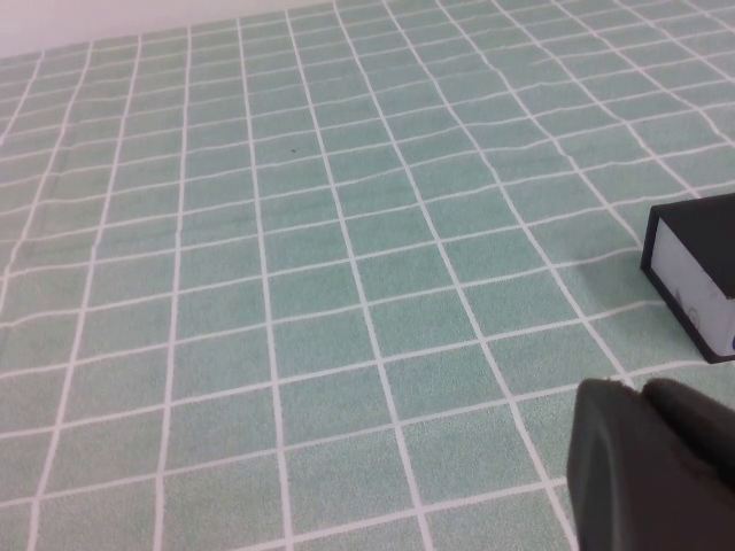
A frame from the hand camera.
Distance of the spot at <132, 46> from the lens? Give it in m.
0.664 meters
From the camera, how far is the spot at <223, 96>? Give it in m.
0.551 meters
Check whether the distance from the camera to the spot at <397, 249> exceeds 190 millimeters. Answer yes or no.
yes
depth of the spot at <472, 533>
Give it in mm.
245 millimeters
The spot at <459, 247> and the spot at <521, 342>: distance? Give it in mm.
77 millimeters
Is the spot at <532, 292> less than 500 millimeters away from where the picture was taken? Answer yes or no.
yes
